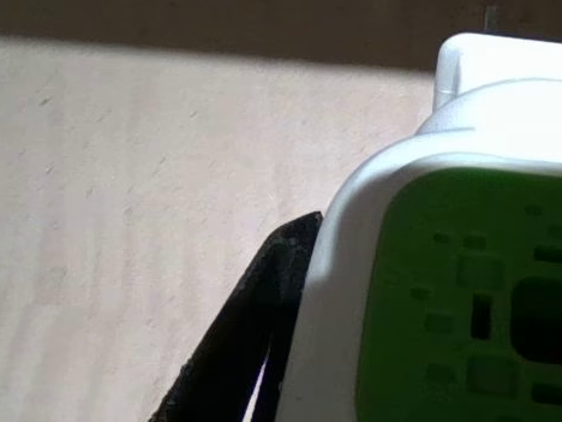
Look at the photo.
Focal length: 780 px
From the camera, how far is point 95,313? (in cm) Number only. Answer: 24.5
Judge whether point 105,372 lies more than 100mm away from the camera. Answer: yes
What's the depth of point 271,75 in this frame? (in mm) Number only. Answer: 248
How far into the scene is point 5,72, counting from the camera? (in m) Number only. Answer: 0.265
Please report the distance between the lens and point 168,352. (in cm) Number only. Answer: 23.7
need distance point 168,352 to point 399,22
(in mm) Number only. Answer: 123
